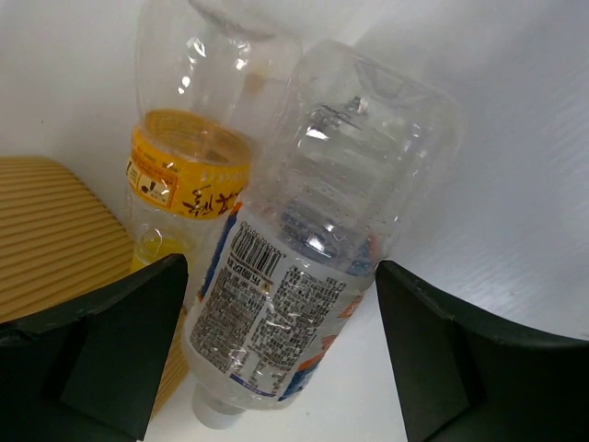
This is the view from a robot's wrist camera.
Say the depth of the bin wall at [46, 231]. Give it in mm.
Approx. 189 millimeters

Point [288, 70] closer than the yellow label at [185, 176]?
Nope

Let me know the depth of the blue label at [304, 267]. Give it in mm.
Approx. 132 millimeters

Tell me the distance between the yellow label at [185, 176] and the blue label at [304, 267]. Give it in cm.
Approx. 6.4 centimeters

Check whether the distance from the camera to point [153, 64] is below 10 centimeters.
Nope

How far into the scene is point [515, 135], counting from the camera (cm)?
Approx. 15.6 centimeters

